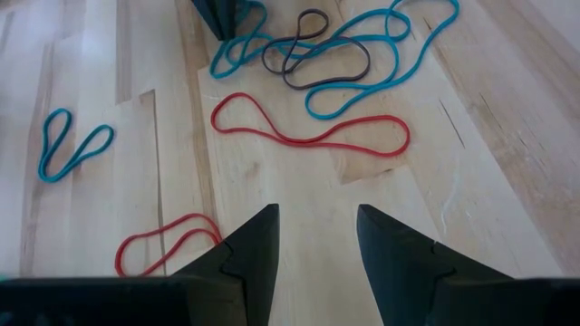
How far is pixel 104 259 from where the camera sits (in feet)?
0.706

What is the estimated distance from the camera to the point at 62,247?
0.230 metres

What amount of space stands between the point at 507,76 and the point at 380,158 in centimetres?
9.5

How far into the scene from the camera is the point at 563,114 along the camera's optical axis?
167mm

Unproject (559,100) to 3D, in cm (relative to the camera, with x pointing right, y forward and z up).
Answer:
(15.7, 17.0, 3.8)

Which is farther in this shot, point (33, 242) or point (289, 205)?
point (33, 242)

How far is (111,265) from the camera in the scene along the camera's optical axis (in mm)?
212

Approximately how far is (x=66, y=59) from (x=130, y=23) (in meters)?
0.083

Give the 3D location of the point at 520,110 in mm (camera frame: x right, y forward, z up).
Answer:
(137, 174, 33)

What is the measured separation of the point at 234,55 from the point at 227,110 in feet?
0.177

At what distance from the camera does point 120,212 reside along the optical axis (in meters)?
0.226

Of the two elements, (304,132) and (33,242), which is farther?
(33,242)

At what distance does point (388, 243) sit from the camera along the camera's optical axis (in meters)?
0.078

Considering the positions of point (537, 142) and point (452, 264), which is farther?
point (537, 142)

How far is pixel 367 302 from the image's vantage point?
161 mm

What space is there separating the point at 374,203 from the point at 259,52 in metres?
0.156

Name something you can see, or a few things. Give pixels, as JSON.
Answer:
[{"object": "small teal band", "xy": [73, 160]}]

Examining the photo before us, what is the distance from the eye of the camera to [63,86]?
0.990ft
